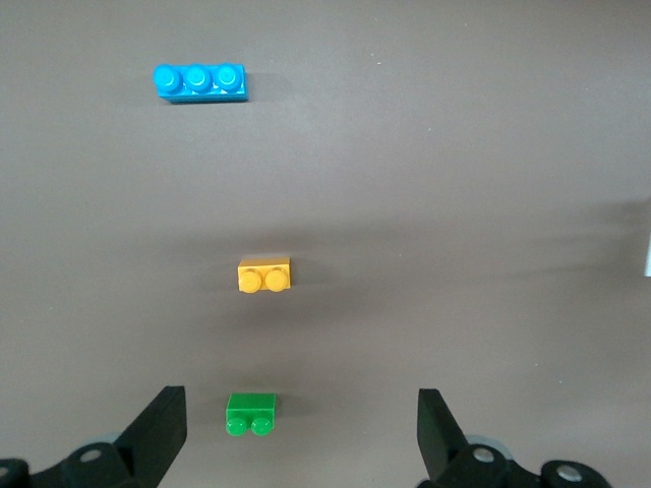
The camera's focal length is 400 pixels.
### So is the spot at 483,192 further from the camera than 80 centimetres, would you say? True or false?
false

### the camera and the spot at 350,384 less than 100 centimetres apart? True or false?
true

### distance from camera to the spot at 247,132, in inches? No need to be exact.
approximately 19 inches

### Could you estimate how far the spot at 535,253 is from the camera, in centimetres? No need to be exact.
approximately 55 centimetres

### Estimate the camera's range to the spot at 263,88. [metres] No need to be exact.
approximately 0.47 metres

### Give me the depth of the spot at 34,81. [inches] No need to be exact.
approximately 17 inches

